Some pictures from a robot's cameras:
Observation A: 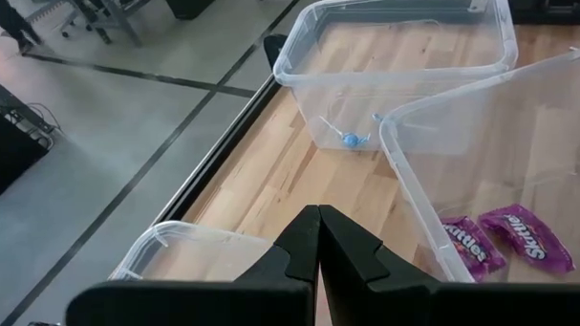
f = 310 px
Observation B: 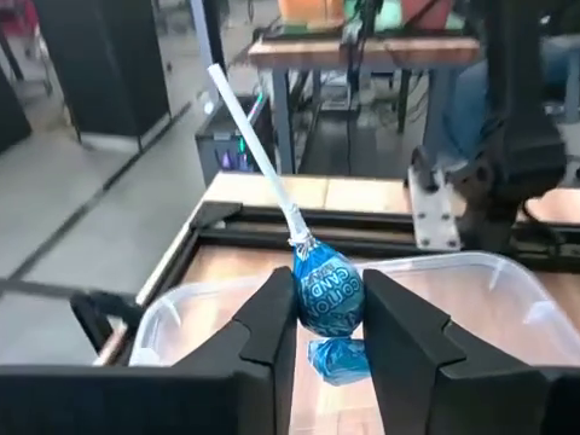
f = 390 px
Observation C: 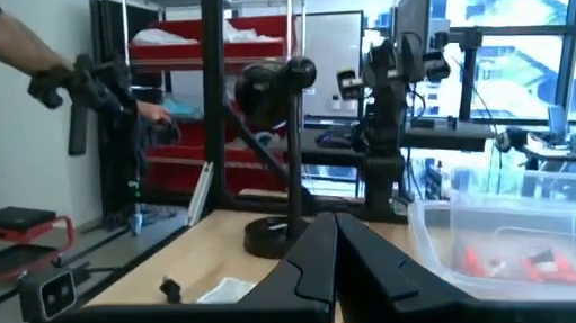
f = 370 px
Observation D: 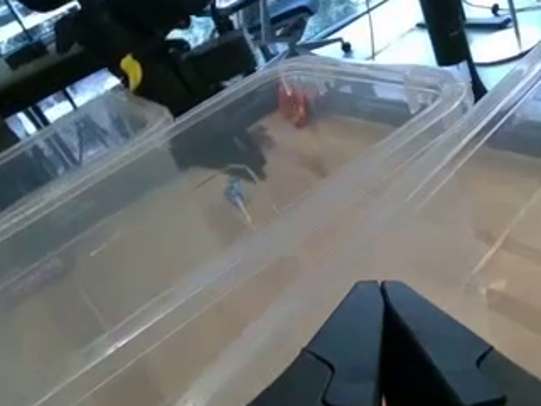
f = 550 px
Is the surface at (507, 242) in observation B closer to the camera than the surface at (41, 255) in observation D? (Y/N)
N

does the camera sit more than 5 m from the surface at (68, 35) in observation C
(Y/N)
N

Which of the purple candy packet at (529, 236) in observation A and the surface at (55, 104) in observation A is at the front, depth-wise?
the purple candy packet at (529, 236) in observation A

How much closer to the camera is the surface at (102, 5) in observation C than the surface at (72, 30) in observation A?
1.29 m

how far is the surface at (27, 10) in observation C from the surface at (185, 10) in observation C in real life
~1.03 m

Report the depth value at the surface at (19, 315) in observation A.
~1.54 m

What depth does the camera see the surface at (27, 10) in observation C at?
~2.37 m

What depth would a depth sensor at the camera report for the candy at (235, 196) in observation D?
~0.38 m

